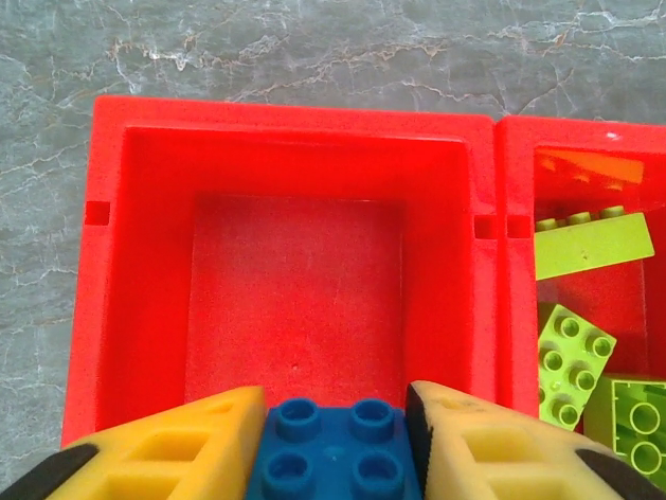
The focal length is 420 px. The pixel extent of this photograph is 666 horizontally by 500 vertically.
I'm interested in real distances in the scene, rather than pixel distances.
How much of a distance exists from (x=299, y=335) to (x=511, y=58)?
177mm

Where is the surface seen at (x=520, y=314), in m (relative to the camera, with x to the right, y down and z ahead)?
(0.054, 0.018, 0.120)

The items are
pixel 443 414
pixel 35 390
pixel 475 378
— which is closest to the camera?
pixel 443 414

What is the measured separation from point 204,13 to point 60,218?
0.122m

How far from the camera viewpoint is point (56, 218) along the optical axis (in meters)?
0.190

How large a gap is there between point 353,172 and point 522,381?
0.090 meters

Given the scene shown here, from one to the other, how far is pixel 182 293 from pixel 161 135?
79mm

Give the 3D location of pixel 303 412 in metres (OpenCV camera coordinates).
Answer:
(-0.006, 0.035, 0.089)

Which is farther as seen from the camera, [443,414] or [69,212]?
[69,212]

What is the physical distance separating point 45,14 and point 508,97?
0.233 m

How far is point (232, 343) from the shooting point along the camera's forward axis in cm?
18.8

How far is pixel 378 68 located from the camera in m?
0.209

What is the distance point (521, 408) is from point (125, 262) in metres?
0.122

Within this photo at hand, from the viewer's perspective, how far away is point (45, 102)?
0.640ft

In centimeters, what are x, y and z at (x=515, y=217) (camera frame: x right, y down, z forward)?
(5.4, -1.0, 12.3)

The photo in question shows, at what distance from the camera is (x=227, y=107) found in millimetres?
122

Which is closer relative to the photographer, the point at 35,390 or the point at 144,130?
the point at 144,130

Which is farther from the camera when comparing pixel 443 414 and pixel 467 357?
pixel 467 357

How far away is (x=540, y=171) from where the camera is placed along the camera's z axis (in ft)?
0.478

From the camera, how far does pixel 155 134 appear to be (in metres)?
0.121

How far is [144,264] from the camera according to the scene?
13.6cm

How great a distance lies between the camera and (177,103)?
0.120m

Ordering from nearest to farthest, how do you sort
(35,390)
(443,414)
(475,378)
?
(443,414), (475,378), (35,390)
